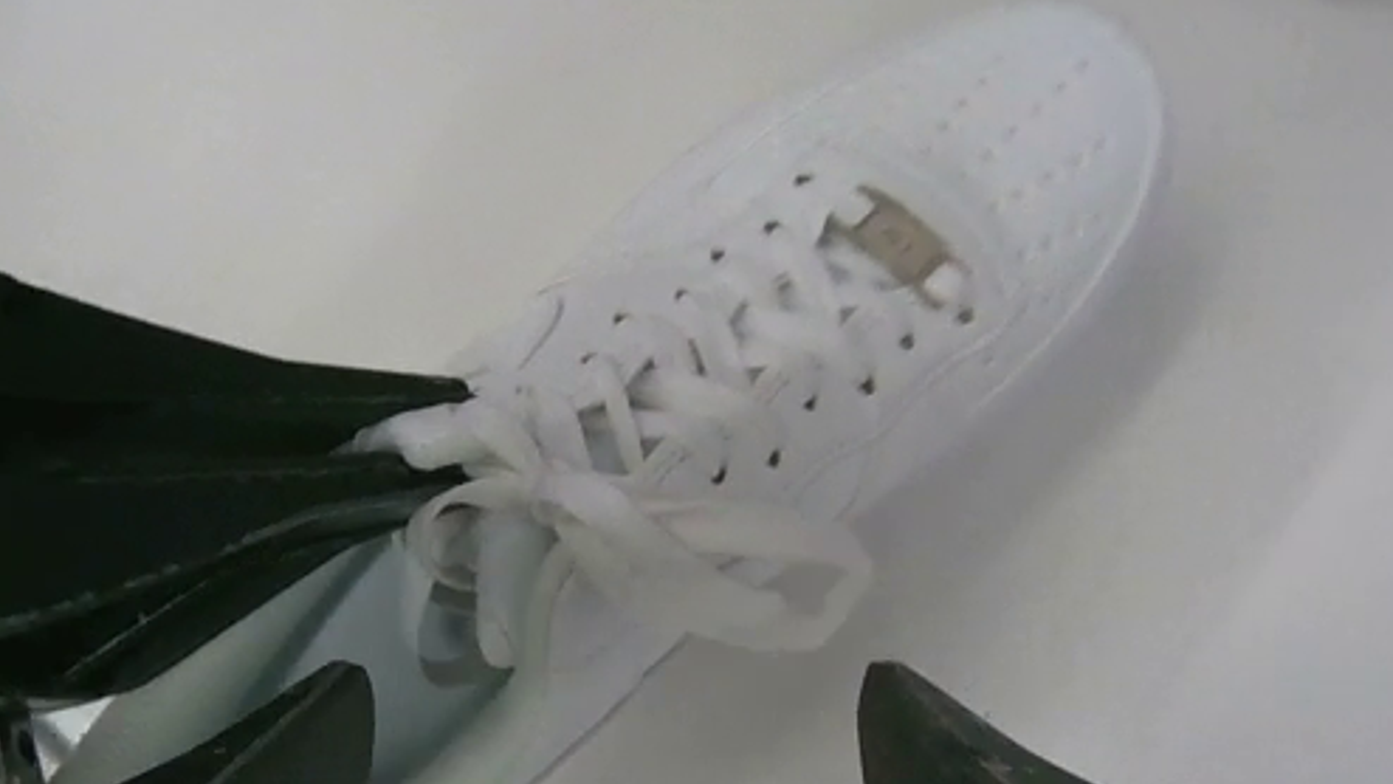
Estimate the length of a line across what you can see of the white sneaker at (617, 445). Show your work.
Physical size ≈ 8.1 cm
Edge pixels: (513, 327), (797, 648)
Size in the image = sqrt((797 - 513)^2 + (648 - 327)^2) = 429 px
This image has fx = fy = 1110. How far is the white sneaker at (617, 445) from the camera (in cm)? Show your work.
Depth = focal length * physical size / size in the image = 1110 * 8.1 / 429 = 21.0 cm
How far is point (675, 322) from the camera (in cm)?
19.9
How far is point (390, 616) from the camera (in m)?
0.197
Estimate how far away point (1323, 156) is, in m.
0.336
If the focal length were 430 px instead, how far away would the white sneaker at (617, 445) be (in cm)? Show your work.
Depth = focal length * physical size / size in the image = 430 * 8.1 / 429 = 8.1 cm
